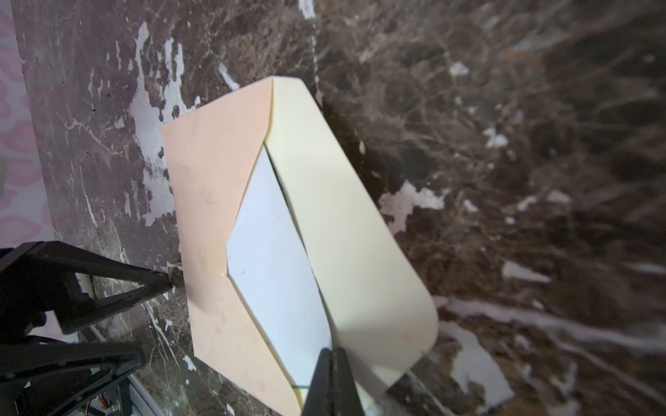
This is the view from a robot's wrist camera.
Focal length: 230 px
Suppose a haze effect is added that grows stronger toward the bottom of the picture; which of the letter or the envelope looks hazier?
The letter
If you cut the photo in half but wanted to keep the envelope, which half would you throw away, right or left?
Right
